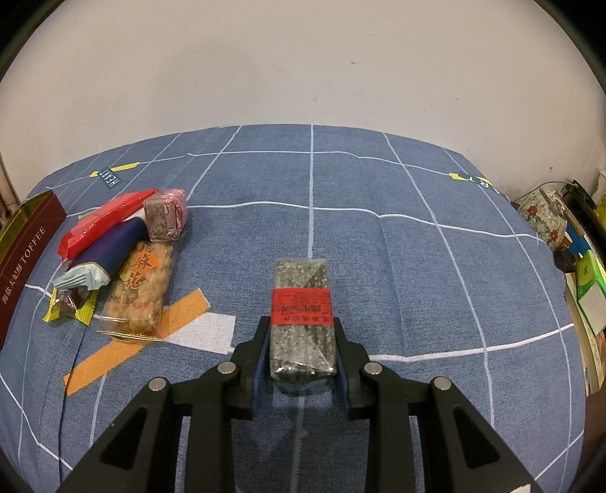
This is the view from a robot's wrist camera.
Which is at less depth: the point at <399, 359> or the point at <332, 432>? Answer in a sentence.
Weighing the point at <399, 359> against the point at <332, 432> for camera distance, the nearer is the point at <332, 432>.
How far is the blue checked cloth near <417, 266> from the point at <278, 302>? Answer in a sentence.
A string stretched from the blue checked cloth near <417, 266> to the point at <278, 302> would measure 116 millimeters.
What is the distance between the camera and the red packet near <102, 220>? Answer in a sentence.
The camera sees the red packet near <102, 220> at a depth of 135 millimeters.
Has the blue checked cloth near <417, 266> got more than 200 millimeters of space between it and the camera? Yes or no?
No.
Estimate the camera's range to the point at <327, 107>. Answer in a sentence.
The camera sees the point at <327, 107> at a depth of 334 millimeters.
